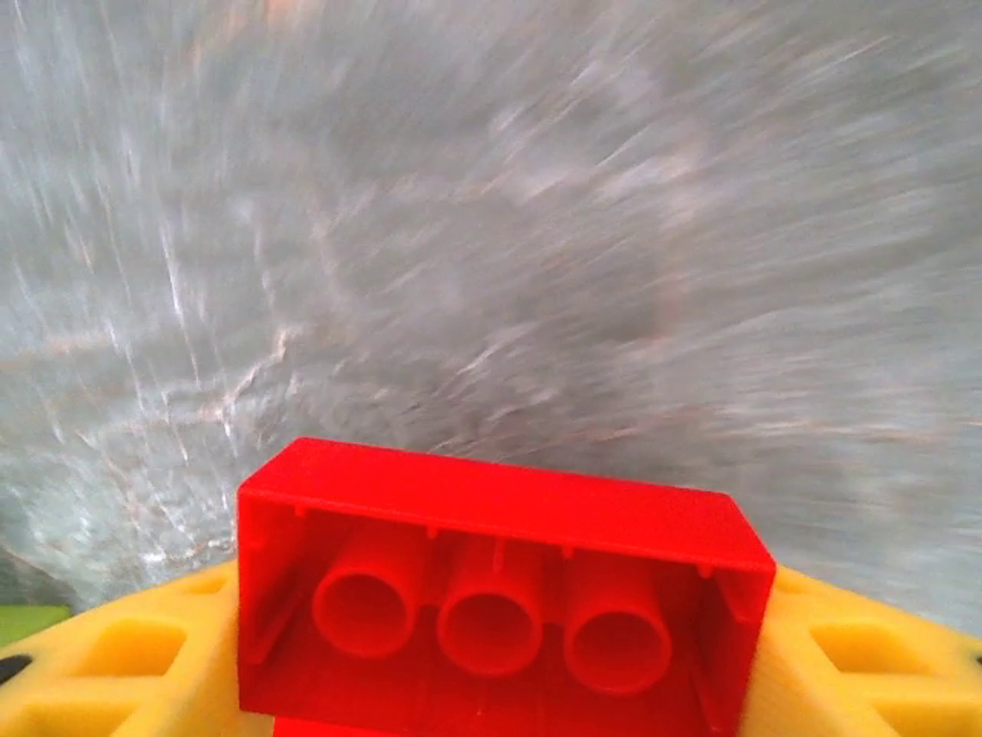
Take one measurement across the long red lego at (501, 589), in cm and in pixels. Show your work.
Actual span ~ 6.1 cm
Endpoints: (240, 586), (768, 593)
Apparent span = sqrt((768 - 240)**2 + (593 - 586)**2) = 528 px
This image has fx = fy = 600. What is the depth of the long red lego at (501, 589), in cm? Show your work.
Depth = focal length * actual span / apparent span = 600 * 6.1 / 528 = 6.9 cm
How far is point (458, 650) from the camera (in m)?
0.070
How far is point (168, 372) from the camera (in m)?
0.132
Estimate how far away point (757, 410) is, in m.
0.116
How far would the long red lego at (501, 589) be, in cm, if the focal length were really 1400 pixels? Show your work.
Depth = focal length * actual span / apparent span = 1400 * 6.1 / 528 = 16.2 cm
